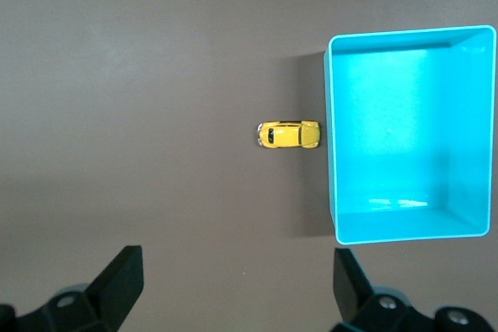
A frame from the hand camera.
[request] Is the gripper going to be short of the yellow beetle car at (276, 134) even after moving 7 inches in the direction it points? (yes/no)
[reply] Yes.
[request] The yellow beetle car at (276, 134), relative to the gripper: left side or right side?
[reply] right
